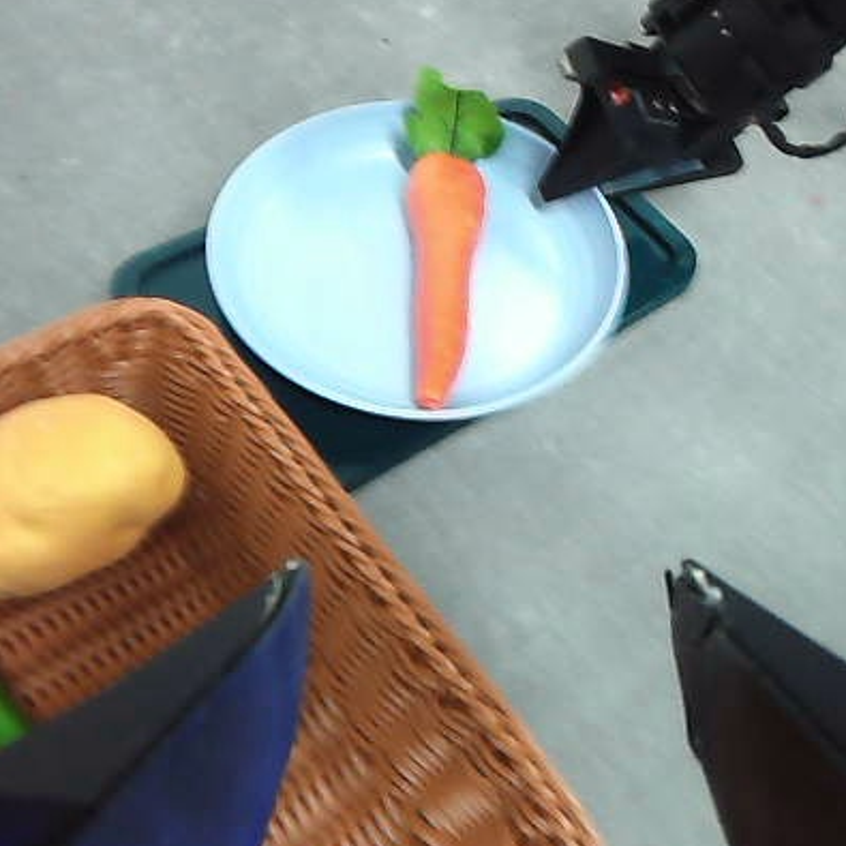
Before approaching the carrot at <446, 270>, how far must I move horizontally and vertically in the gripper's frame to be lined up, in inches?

To center the carrot at <446, 270> on the tool axis, the gripper moves 1.0 inches to the left and 1.5 inches down.

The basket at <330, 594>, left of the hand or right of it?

Confirmed: left.

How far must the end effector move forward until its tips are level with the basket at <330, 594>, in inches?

8.2 inches in the pointing direction.

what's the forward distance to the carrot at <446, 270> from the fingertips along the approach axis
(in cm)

I'd say 36.9 centimetres.

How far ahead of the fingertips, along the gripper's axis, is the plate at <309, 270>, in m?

I'd say 0.382 metres.

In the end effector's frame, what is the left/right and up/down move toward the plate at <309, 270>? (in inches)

In the end effector's frame, pointing the fingers straight at the plate at <309, 270> calls for a shift of 3.7 inches to the left and 1.6 inches down.

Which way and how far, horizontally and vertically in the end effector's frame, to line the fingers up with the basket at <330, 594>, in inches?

You'd move 2.4 inches to the left and 4.9 inches down.

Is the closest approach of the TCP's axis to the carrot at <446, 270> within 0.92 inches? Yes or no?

No.

